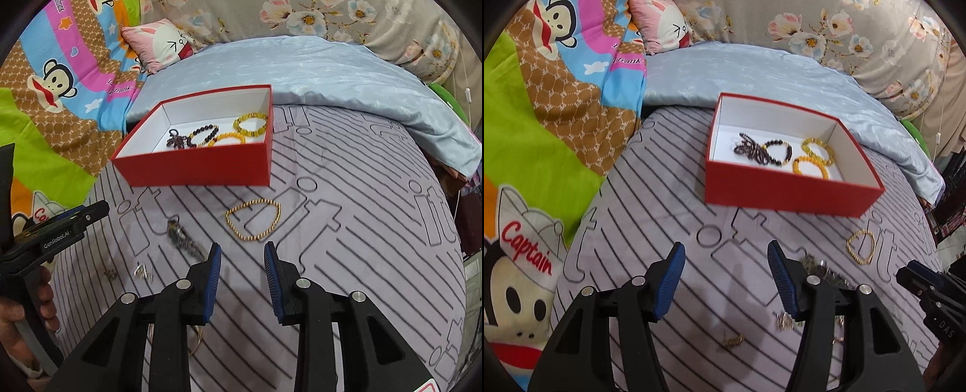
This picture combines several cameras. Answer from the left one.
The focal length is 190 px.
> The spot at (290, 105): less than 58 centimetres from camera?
Yep.
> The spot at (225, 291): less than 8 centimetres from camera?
Nope.
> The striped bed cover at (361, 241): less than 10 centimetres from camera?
Nope.
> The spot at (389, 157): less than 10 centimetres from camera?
Nope.
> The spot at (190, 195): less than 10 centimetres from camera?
Nope.
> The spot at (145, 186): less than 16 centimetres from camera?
Nope.
